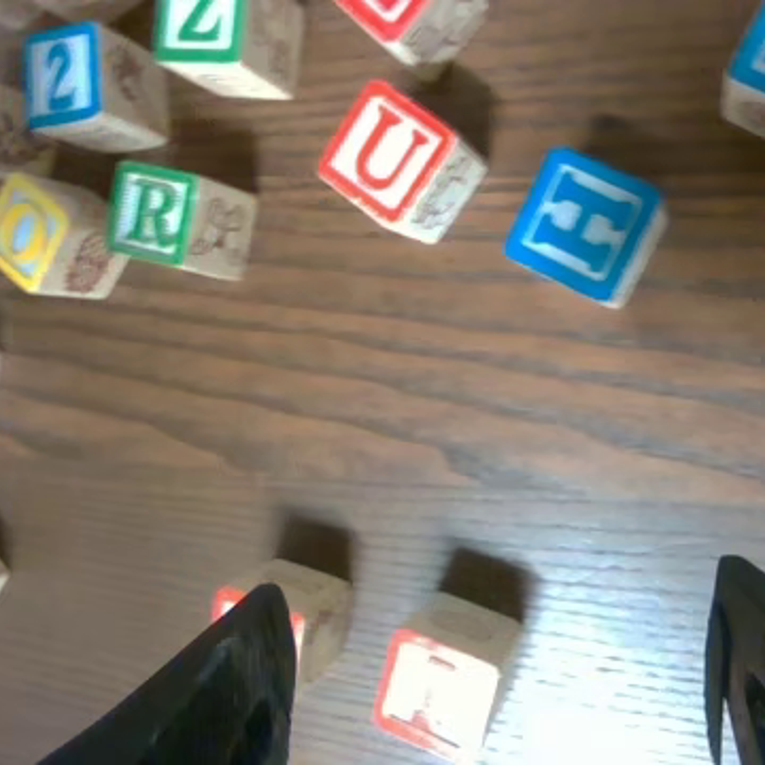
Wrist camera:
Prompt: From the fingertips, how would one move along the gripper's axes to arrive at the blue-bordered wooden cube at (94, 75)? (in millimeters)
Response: 119 mm left, then 69 mm up, then 156 mm forward

